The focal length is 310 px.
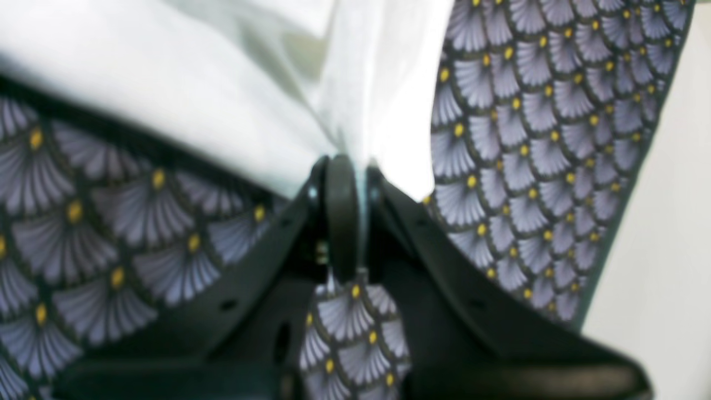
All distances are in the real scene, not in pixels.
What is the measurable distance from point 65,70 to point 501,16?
0.639 ft

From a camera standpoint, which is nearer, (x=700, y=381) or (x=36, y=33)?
(x=36, y=33)

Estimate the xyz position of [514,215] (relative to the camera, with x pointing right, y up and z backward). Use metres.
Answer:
(0.097, -0.009, -0.186)

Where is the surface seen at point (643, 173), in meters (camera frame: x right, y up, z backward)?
(0.229, 0.022, -0.239)

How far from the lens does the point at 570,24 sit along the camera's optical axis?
18.7cm

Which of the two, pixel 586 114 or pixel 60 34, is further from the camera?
pixel 586 114

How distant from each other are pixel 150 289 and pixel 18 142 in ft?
0.209

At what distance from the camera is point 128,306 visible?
112 mm

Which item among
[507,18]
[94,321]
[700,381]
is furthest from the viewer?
[700,381]

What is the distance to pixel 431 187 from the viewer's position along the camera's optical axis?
15.9cm

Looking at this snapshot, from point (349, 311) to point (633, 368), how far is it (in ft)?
0.408

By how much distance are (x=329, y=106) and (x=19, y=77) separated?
97 millimetres

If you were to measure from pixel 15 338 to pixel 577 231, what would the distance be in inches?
11.62

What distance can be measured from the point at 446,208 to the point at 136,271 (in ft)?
0.471

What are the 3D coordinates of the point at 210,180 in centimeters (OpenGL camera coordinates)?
(-5.7, 0.8, -11.8)

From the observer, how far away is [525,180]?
0.612ft

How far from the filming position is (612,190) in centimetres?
22.4

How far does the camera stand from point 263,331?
0.201 ft

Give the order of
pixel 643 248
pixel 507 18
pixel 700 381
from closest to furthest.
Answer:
1. pixel 507 18
2. pixel 643 248
3. pixel 700 381

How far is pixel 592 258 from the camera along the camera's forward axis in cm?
22.5

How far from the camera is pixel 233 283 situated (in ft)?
0.209

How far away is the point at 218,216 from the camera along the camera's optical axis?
12.2cm

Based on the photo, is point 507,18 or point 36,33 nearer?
point 36,33
